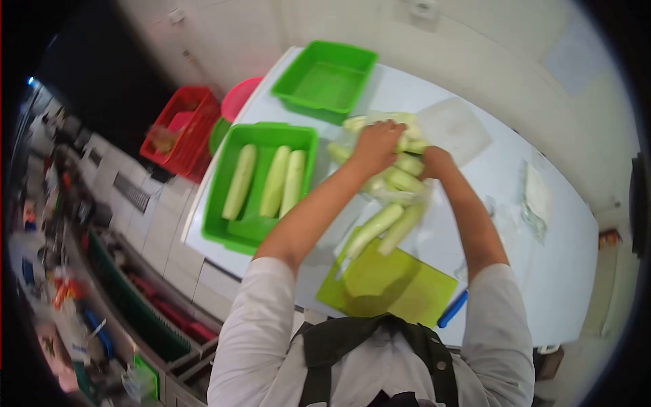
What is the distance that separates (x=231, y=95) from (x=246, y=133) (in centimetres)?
56.3

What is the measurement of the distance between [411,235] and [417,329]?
262 millimetres

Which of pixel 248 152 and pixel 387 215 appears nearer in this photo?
pixel 387 215

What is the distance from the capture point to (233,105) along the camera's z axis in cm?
86.5

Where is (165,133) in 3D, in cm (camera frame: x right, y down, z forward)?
(-111.0, -49.4, 104.9)

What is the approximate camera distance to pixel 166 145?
3.429 ft

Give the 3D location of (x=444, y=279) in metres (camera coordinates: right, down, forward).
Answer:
(0.303, 0.191, 0.456)

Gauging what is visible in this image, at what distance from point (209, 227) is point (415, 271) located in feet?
1.66

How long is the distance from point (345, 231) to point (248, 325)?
1.140 feet

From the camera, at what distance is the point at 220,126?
104.9 centimetres

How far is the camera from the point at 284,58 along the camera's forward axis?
659 mm

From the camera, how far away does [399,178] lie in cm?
48.5

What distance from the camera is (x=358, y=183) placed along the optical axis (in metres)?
0.36

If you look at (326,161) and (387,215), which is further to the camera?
(326,161)

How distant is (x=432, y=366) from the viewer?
0.574ft

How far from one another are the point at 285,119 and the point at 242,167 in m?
0.23

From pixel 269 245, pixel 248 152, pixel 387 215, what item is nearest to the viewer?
pixel 269 245

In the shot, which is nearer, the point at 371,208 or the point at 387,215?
the point at 387,215

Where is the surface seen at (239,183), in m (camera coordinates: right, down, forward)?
(-0.224, -0.056, 0.494)

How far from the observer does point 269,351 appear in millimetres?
184

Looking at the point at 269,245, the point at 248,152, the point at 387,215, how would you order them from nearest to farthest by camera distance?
1. the point at 269,245
2. the point at 387,215
3. the point at 248,152

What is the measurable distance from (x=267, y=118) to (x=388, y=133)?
1.400 feet

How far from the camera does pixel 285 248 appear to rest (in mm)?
301
